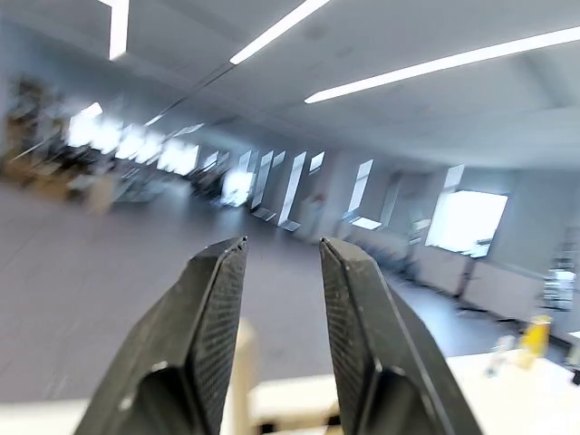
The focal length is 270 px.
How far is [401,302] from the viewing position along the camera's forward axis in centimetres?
6.2

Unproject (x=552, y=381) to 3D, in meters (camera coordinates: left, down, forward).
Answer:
(-0.851, 0.487, 0.875)

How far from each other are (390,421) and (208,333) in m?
0.041

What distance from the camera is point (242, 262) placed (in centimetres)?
8.9

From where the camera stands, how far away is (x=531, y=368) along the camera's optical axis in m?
0.935

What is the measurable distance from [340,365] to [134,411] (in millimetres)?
46

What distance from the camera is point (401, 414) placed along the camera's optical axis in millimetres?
51

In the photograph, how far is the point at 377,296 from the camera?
6.3cm

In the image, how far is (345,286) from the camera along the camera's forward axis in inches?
2.63

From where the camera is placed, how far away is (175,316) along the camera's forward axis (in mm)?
59

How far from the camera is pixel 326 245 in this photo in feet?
0.290

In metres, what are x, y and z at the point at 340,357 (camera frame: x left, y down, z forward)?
(-0.013, 0.032, 0.070)

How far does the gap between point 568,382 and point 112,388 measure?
4.498ft

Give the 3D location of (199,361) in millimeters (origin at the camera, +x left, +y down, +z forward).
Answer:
(18, 26, 56)

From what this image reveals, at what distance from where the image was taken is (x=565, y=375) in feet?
3.129
